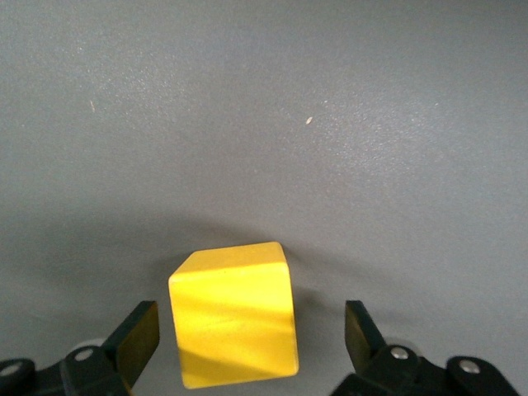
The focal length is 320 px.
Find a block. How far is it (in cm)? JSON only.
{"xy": [232, 301], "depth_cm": 13.4}
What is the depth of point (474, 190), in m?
0.186
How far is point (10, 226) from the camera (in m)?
0.175
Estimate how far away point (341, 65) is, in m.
0.180
